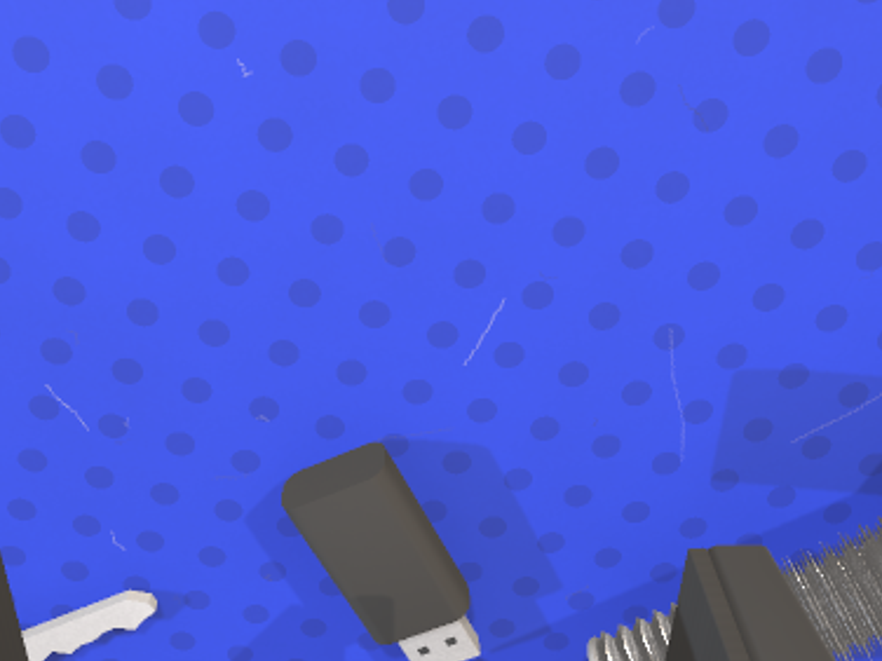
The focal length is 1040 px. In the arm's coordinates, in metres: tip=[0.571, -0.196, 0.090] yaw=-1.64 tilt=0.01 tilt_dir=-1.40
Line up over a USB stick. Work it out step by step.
USB stick: pixel (383, 554)
Where the gripper would land: (352, 370)
Gap right in the picture ≈ 0.005 m
Gap up in the picture ≈ -0.030 m
Picture right, in the arm's axes = (cos(yaw), sin(yaw)) = (cos(-1.64), sin(-1.64)) = (-0.069, -0.998)
Picture up, in the arm's axes = (-sin(yaw), cos(yaw)) = (0.998, -0.069)
Move = gap right × picture right + gap up × picture up = 0.005 × (-0.069, -0.998) + (-0.030) × (0.998, -0.069) = (-0.030, -0.003) m
Goal = tip + move = (0.571, -0.196) + (-0.030, -0.003) = (0.541, -0.199) m
Length of the move = √((-0.030)² + (-0.003)²) = 0.030 m
Lined up already (within 0.02 m)? 0.030 ≥ 0.02, so no
